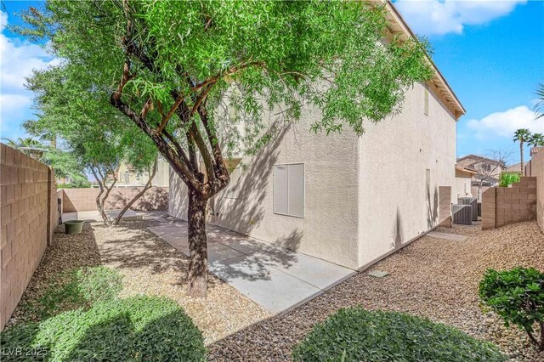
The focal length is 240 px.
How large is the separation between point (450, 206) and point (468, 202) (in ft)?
10.6

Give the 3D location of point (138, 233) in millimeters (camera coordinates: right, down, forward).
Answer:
(-5838, 2294, 10711)

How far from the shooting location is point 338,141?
7.01 metres

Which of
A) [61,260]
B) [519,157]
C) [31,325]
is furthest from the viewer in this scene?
[519,157]

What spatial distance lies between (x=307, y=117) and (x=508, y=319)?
6393 millimetres

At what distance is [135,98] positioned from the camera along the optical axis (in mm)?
5066

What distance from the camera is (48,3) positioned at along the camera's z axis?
4477mm

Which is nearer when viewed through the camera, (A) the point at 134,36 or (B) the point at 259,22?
(B) the point at 259,22

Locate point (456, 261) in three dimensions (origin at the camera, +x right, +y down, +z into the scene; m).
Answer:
(5.31, 2.32, 7.04)

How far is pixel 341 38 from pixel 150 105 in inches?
134

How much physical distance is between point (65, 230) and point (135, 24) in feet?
32.4

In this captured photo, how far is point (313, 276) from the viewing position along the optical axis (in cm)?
612

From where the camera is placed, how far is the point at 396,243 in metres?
8.30

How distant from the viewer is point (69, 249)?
7.66 metres

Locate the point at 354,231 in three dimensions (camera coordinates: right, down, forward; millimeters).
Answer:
(2200, 1357, 6547)

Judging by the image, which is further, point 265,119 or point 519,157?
point 519,157

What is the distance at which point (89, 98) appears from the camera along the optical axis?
636cm

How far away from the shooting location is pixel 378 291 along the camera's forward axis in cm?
537

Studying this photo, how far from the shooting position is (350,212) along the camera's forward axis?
6.62 meters

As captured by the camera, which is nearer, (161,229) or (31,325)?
(31,325)

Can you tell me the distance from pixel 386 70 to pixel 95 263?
26.9 ft

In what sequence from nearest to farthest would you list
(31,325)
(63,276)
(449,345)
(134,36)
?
(449,345) < (31,325) < (134,36) < (63,276)

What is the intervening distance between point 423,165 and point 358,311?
9768 mm
